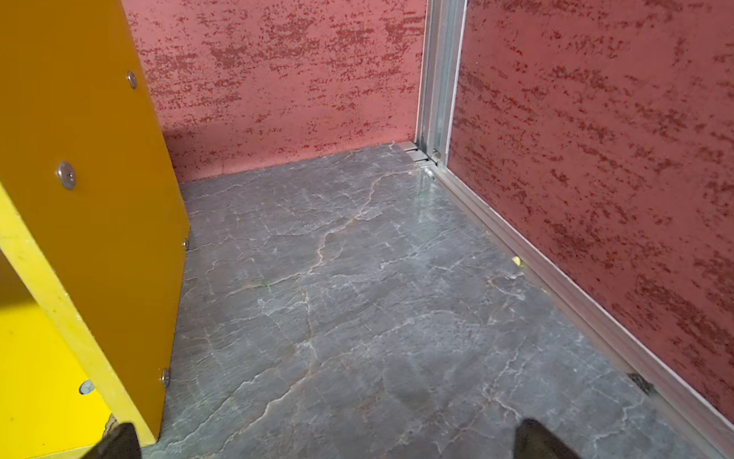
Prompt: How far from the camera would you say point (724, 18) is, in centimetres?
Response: The depth is 24 cm.

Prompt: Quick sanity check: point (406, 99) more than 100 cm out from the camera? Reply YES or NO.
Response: NO

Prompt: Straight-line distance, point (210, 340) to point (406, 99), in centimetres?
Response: The distance is about 38 cm.

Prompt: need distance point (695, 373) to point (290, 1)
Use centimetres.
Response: Around 45 cm.

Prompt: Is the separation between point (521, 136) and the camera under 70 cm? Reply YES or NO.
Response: YES

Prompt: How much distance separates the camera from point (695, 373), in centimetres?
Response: 29 cm or so.

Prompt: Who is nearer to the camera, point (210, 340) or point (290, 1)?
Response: Point (210, 340) is closest.

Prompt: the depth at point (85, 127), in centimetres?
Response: 16 cm, roughly.

